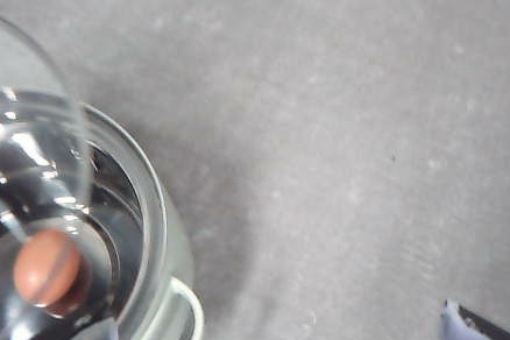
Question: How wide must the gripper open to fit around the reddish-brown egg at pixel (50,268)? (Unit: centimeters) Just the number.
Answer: 4.2

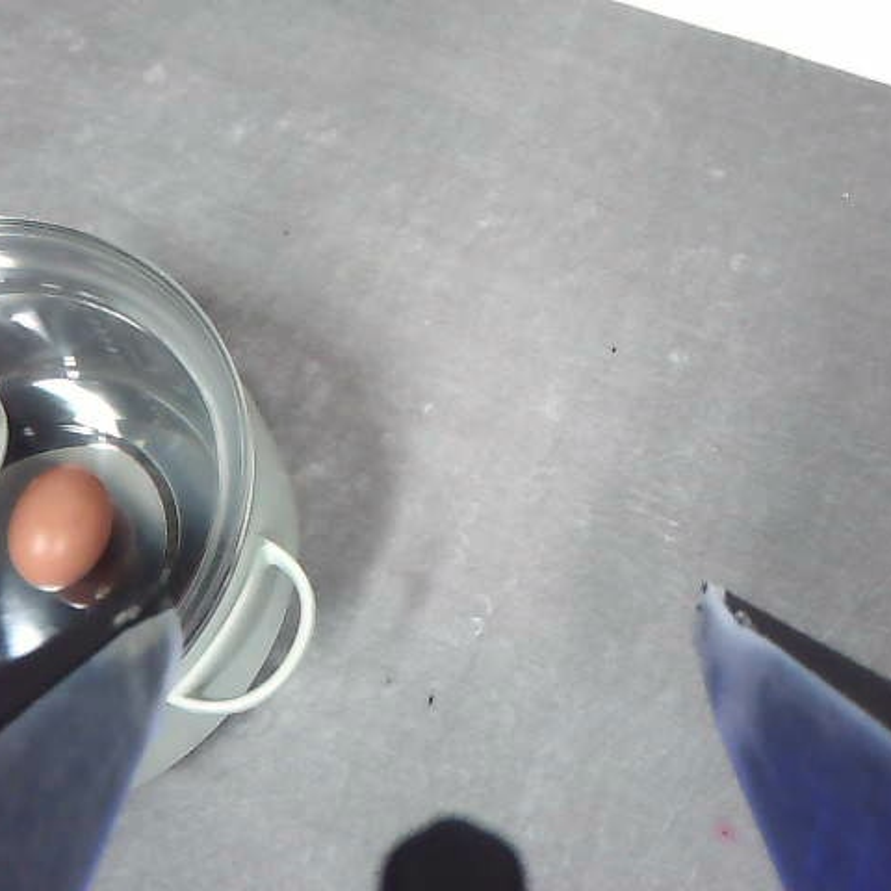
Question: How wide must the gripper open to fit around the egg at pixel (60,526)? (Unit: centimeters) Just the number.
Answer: 4.6

